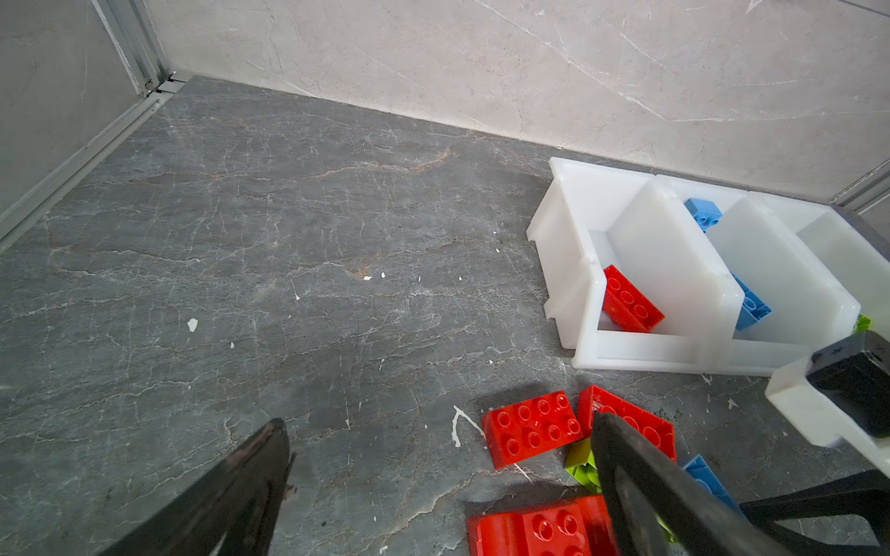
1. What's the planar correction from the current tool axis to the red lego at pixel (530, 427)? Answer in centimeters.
right by 6.0 cm / down by 10.2 cm
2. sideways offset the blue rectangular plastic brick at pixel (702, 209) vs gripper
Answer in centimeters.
right by 28.0 cm
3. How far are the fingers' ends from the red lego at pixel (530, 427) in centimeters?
14.5 cm
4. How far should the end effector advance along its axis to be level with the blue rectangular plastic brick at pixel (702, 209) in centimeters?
25.7 cm
